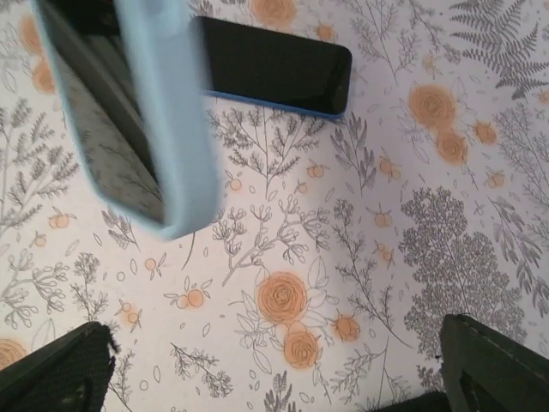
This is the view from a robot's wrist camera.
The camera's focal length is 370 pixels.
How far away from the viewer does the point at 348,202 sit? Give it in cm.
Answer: Approx. 30.8 cm
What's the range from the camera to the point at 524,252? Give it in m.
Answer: Approx. 0.320 m
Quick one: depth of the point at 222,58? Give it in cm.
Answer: Approx. 31.3 cm
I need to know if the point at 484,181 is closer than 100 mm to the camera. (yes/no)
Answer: No
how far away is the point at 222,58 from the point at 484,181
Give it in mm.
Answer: Approx. 255 mm
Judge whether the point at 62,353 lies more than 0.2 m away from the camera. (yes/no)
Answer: No
